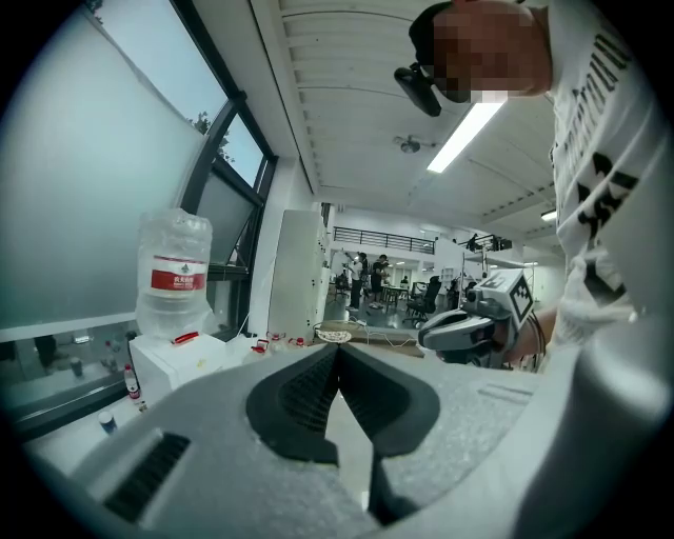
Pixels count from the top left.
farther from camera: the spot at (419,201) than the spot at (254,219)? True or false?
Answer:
True.
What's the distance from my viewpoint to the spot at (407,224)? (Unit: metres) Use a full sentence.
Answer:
From the viewpoint of this photo, the spot at (407,224) is 4.71 meters away.
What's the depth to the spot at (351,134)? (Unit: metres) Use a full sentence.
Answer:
From the lens, the spot at (351,134) is about 1.62 meters away.
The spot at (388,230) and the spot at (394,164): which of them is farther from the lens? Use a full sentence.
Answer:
Of the spot at (388,230) and the spot at (394,164), the more remote from the camera is the spot at (388,230).
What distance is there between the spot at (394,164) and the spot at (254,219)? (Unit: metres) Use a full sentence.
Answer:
The distance of the spot at (394,164) from the spot at (254,219) is about 2.08 meters.
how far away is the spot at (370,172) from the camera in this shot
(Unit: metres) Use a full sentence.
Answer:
The range from the camera to the spot at (370,172) is 2.34 meters.
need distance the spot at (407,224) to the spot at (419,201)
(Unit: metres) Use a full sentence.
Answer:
Between the spot at (407,224) and the spot at (419,201), the distance is 1.90 meters.
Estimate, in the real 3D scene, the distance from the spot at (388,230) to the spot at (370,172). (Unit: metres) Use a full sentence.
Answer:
The distance of the spot at (388,230) from the spot at (370,172) is about 2.57 meters.
